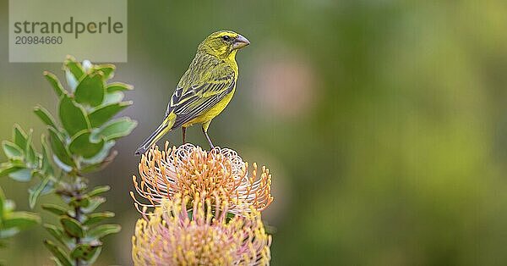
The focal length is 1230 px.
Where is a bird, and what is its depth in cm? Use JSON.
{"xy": [202, 87], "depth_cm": 100.7}
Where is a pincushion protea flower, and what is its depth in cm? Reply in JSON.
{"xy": [201, 178], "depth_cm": 88.9}
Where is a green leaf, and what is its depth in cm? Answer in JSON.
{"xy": [115, 129], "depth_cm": 77.5}
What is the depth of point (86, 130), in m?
0.744
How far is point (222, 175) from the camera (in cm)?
88.8
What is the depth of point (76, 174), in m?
0.756
